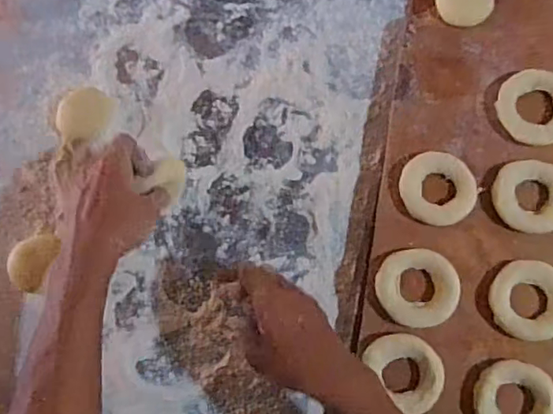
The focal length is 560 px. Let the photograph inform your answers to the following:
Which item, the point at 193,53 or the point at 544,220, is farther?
the point at 193,53

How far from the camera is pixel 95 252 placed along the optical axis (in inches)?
17.75

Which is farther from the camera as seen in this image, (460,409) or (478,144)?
(478,144)

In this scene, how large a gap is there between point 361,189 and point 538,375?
246 millimetres

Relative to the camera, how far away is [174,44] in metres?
0.631

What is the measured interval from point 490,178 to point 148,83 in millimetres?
375

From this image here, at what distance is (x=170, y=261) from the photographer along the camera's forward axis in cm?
56.8

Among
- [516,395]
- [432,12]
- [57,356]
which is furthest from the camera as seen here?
[432,12]

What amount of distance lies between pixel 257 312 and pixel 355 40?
343mm

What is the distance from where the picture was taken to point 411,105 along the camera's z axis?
594 mm

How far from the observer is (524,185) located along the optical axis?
551mm

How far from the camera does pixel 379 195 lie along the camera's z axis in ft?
1.863

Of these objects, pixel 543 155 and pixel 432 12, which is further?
pixel 432 12

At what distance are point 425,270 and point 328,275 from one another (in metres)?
0.097

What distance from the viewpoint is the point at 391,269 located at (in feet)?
1.763

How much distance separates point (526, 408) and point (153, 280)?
378 mm

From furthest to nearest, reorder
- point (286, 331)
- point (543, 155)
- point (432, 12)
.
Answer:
point (432, 12)
point (543, 155)
point (286, 331)

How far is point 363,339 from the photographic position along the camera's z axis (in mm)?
518

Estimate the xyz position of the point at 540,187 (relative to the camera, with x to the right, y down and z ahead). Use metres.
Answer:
(0.264, -0.019, 0.553)

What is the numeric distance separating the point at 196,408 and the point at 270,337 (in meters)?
0.140

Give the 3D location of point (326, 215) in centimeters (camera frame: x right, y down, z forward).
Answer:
(5.3, 1.0, 58.2)

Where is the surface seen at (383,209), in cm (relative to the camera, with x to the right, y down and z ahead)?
(10.9, 0.3, 56.2)

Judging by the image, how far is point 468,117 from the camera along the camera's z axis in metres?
0.588
